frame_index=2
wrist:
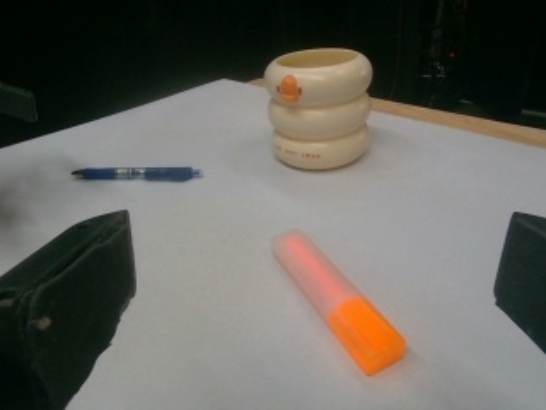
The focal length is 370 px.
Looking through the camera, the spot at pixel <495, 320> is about 204 millimeters away.
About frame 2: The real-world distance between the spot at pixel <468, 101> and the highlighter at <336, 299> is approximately 2117 millimeters.
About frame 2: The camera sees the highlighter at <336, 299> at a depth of 211 millimeters.
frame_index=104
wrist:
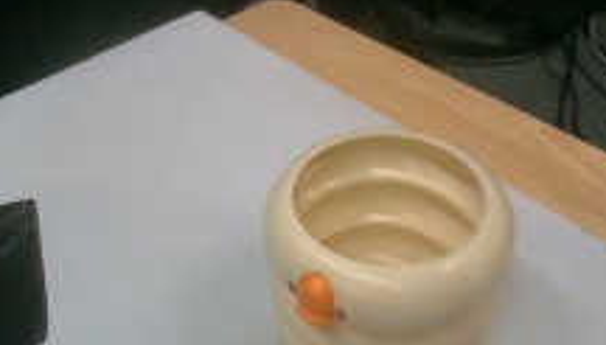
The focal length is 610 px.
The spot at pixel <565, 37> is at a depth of 1686 millimeters.
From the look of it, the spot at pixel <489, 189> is 253 millimeters from the camera.
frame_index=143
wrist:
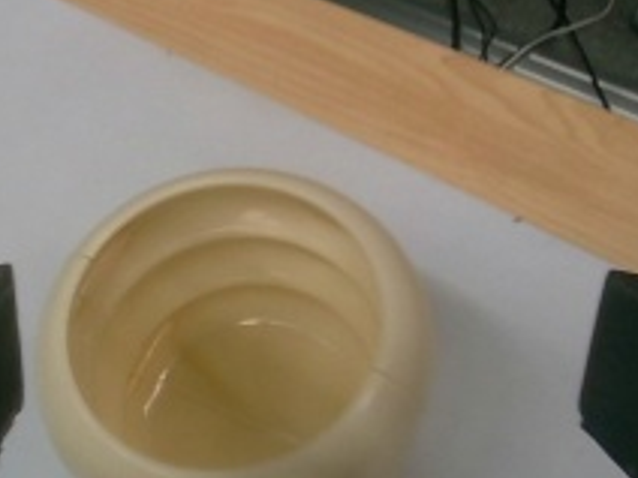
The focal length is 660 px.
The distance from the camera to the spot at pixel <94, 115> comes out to 328 millimeters.
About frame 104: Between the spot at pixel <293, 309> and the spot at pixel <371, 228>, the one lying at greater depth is the spot at pixel <371, 228>.
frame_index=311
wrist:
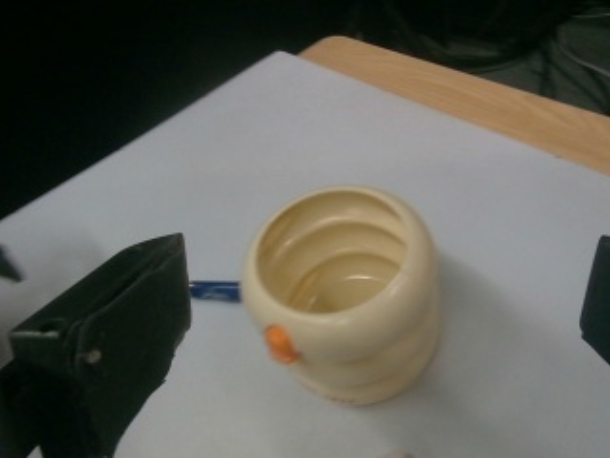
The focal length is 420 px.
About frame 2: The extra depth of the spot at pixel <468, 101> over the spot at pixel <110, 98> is 1120 millimeters.
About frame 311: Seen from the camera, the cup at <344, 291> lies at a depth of 289 millimeters.
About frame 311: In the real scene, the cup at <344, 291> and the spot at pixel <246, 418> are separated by 102 millimeters, point to point.
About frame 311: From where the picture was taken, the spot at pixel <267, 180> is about 408 millimeters away.
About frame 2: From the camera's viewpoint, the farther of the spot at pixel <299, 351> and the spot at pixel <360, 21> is the spot at pixel <360, 21>.
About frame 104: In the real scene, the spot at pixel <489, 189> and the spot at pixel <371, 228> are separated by 66 millimeters, point to point.
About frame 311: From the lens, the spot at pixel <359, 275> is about 288 millimeters away.
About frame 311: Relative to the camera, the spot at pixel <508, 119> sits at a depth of 407 millimeters.
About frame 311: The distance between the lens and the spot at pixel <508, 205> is 315 millimeters.
